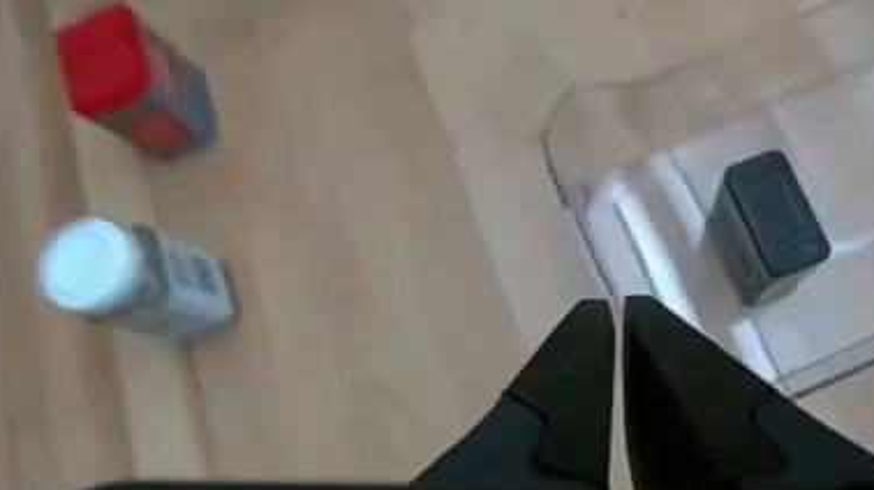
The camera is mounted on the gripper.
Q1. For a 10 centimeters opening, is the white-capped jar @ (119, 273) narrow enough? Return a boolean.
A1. true

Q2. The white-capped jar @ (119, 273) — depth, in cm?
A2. 35.1

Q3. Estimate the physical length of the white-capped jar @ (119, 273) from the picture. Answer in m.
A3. 0.105

